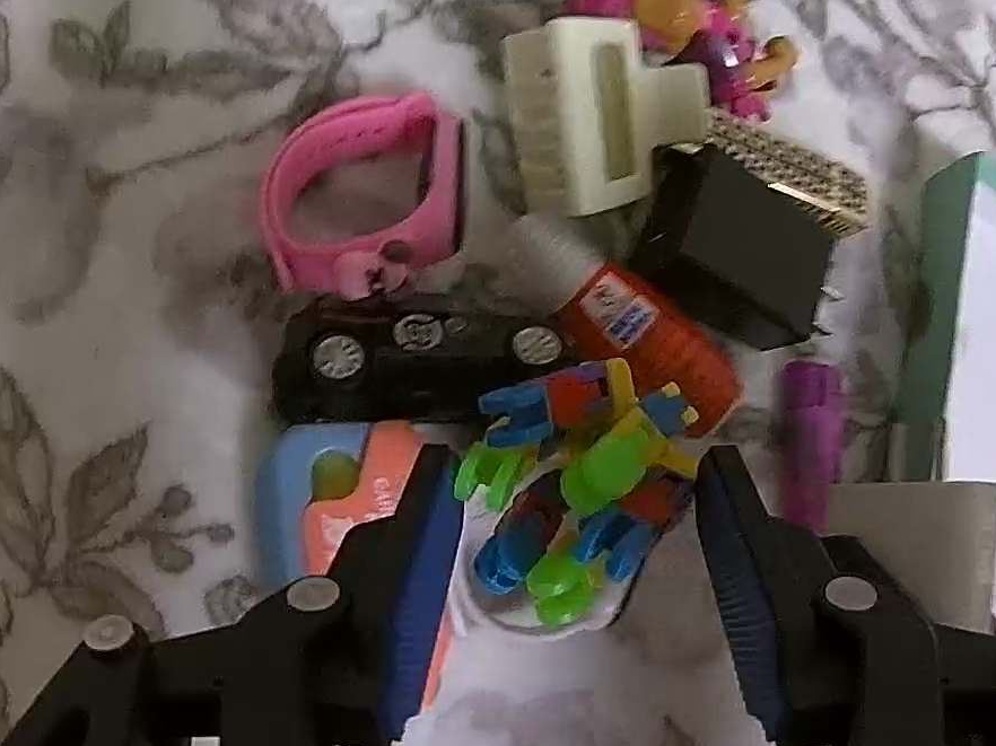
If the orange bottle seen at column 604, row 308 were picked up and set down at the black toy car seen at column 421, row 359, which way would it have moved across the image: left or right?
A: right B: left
B
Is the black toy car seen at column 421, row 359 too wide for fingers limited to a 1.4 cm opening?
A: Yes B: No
A
